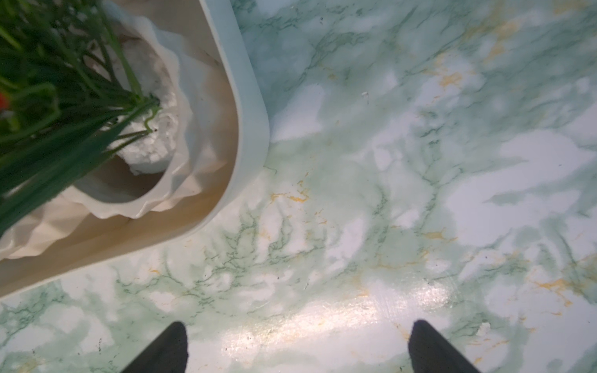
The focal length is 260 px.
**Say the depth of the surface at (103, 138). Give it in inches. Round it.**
4 inches

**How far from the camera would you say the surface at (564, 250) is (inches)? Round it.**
7 inches

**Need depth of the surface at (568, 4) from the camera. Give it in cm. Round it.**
16 centimeters

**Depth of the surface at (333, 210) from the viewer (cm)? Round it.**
19 centimeters

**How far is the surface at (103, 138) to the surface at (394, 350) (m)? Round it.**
0.21 meters

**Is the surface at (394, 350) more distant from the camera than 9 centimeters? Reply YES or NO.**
YES

